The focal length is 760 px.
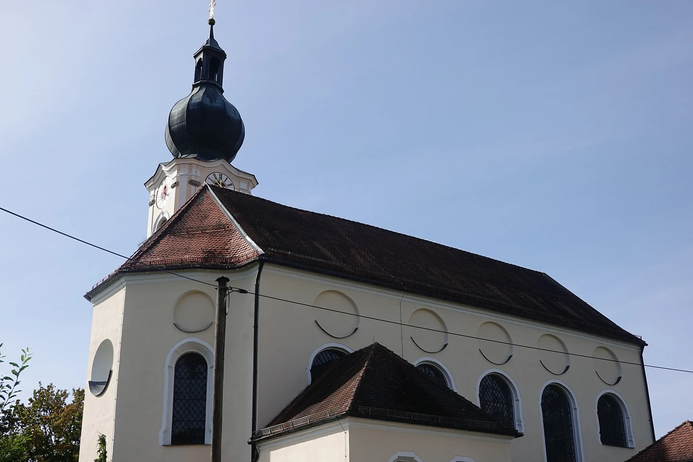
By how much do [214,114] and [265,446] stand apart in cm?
2177

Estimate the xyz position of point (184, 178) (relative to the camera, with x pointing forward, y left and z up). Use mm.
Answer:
(33594, 7201, 2348)

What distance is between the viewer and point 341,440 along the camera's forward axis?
14180mm

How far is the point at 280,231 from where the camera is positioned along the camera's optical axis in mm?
21203

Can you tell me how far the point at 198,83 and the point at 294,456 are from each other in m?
25.2

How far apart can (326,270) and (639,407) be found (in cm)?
1319

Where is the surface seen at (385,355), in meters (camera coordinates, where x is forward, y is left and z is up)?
(16.88, -0.87, -2.77)

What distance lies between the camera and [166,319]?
18.6m

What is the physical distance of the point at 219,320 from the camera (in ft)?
47.3

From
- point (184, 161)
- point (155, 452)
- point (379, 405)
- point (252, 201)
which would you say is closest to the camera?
point (379, 405)

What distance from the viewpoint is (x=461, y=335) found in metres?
22.1

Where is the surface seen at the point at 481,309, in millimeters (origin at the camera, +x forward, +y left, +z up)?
(22844, -4088, -2374)

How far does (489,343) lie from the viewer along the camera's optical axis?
22672 mm

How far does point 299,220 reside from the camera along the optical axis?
23156mm

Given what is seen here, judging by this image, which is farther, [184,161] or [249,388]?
[184,161]

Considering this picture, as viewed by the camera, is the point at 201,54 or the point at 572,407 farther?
the point at 201,54

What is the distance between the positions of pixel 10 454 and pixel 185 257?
11.8 m

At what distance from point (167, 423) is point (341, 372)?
436cm

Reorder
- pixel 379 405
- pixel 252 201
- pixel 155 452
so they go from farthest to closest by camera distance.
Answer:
1. pixel 252 201
2. pixel 155 452
3. pixel 379 405

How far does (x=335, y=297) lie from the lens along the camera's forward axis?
65.1ft

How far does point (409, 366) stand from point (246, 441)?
13.2 feet

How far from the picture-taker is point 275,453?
1591 cm
